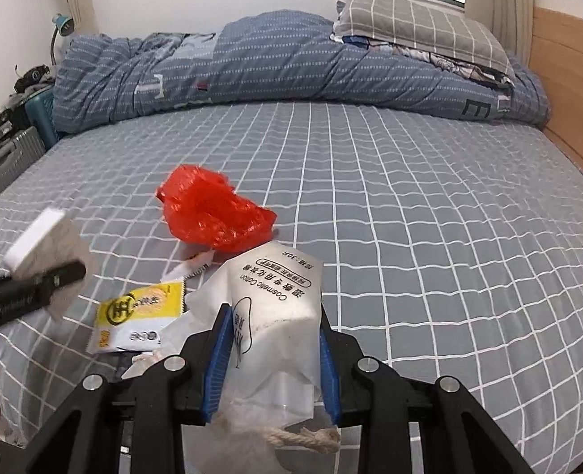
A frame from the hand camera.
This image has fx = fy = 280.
Q1. Estimate the distance from the camera to point (137,306). Tell me briefly.
A1. The camera is 249 mm from point (137,306).

Q2. Measure how far the smaller white wrapper located at (190,268) and point (56,386) are from each other. Tell me briefly.
A2. About 213 mm apart.

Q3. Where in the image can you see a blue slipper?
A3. I can't tell, because I don't see any blue slipper.

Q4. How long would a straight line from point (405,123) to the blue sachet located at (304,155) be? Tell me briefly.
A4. I don't see a blue sachet.

Q5. How far away from the viewer does the grey checked bed located at (423,221) sit? Tell me briefly.
A5. Depth: 355 mm.

Q6. Could you estimate how far the translucent white cotton pad bag is from the camera? Tell me briefly.
A6. Looks like 103 mm.

